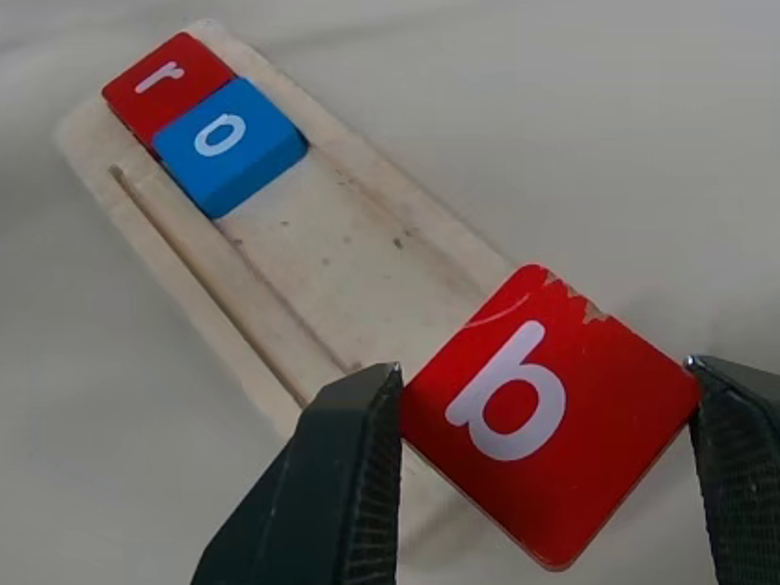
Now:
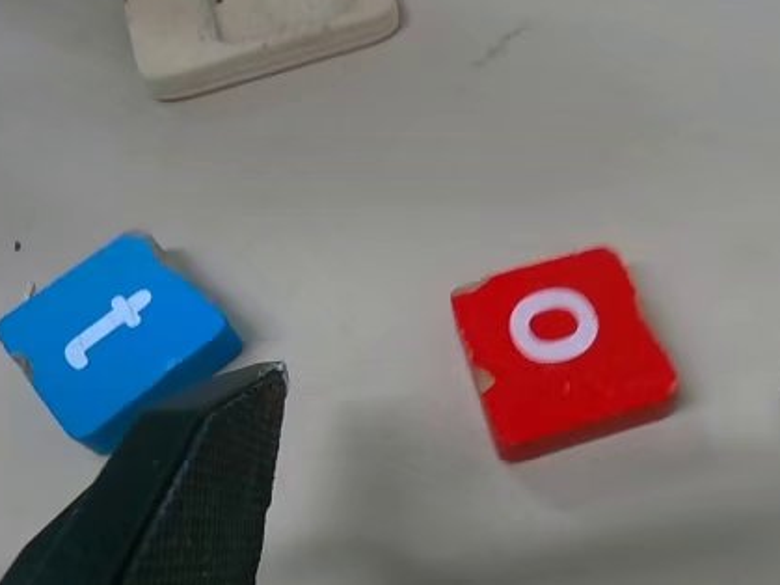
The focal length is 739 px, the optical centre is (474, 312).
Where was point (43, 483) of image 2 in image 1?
out of view
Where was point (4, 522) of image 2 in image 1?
out of view
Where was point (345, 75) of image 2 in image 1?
hidden
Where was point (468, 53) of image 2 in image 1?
hidden
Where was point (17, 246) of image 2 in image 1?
out of view
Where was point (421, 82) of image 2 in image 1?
hidden
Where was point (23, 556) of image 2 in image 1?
on the gripper
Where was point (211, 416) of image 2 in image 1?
on the gripper
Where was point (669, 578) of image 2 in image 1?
out of view
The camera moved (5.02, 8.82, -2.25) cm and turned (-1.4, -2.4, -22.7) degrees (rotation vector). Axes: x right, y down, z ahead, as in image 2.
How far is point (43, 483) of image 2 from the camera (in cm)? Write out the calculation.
Match in image 1: out of view, so can't triangulate
Depth by eye: about 12.2 cm
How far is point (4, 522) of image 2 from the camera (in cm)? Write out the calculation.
Match in image 1: out of view, so can't triangulate
Depth by eye: about 11.9 cm
